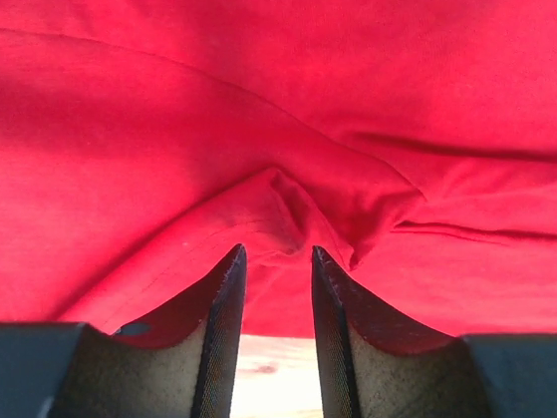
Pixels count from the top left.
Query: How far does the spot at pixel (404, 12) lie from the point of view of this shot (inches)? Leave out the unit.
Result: 5.4
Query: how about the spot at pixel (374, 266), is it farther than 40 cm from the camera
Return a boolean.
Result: false
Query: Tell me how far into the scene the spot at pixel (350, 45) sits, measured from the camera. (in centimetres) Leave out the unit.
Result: 14.1
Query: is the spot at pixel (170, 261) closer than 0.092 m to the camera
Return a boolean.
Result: false
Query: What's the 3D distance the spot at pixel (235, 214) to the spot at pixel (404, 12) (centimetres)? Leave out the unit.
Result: 10.4
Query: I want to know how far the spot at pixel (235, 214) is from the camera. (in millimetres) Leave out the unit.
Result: 175
